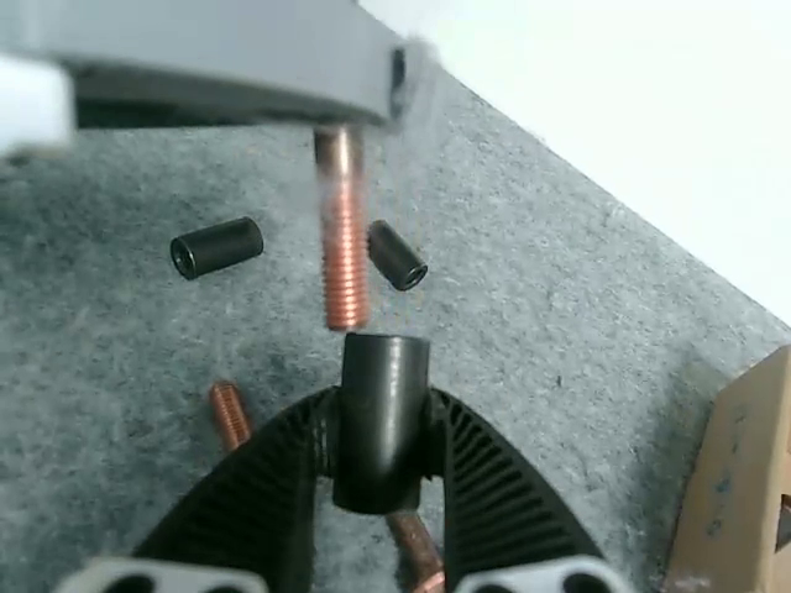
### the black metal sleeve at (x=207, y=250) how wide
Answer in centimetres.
1.7 cm

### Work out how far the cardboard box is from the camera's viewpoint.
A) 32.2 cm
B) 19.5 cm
B

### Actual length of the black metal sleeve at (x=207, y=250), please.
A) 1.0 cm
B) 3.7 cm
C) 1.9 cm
B

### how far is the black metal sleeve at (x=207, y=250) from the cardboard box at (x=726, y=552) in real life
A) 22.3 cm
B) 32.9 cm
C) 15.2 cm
A

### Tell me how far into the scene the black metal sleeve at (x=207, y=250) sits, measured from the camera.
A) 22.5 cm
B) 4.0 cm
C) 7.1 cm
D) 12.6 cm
A

